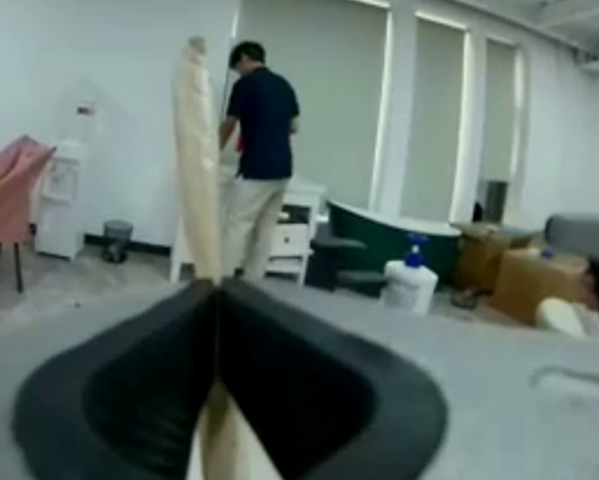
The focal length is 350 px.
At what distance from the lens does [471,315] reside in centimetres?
270.2

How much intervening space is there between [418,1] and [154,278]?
11.199ft

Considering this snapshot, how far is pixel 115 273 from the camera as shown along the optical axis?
2236mm

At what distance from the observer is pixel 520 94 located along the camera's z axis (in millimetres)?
3717

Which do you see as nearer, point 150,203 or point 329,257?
point 329,257

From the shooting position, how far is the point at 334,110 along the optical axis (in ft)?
9.96

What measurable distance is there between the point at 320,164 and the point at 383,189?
2.080 ft

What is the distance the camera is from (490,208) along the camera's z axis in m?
4.18

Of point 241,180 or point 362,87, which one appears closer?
point 241,180

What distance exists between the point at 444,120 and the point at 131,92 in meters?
3.01

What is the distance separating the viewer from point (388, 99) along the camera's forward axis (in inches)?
123.77

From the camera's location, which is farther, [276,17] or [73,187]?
[276,17]

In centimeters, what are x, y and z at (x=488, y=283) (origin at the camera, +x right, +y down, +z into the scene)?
(153.2, 41.5, 298.3)

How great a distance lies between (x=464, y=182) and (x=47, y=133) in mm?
3935

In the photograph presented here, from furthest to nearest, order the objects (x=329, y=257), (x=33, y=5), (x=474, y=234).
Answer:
(x=474, y=234) → (x=33, y=5) → (x=329, y=257)

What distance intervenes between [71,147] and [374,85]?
2668 millimetres

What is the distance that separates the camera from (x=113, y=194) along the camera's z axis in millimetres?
2495

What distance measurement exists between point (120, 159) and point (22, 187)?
1.01 meters

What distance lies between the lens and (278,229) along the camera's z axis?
250.2 centimetres

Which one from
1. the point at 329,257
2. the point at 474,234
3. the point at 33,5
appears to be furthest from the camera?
the point at 474,234

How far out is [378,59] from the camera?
3062mm

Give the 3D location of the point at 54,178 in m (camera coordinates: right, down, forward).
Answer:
(-1.621, -0.316, 1.991)

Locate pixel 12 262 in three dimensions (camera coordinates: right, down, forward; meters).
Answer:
(-1.795, 0.285, 1.886)
